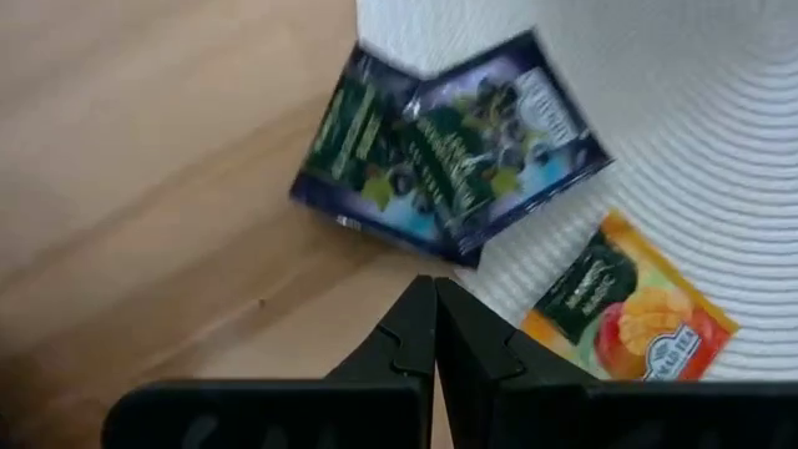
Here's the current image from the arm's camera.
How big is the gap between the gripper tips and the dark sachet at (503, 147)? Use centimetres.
7.6 cm
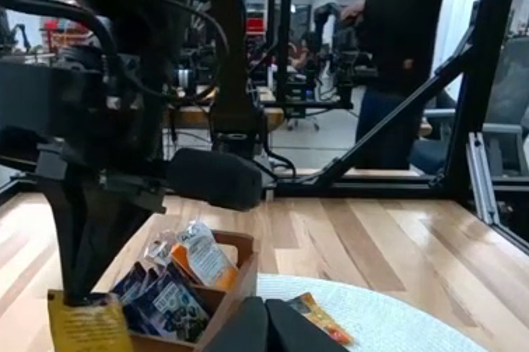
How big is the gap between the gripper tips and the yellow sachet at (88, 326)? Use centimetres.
19.3 cm
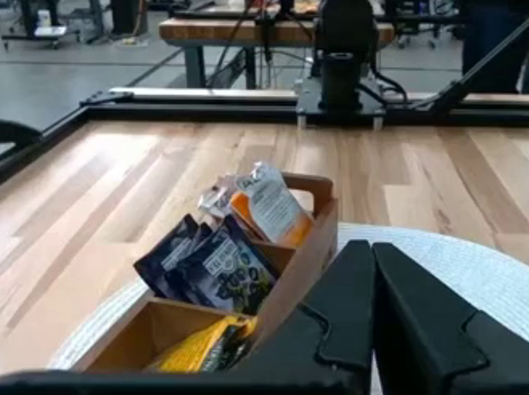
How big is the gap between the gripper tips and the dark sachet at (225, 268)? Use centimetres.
23.3 cm
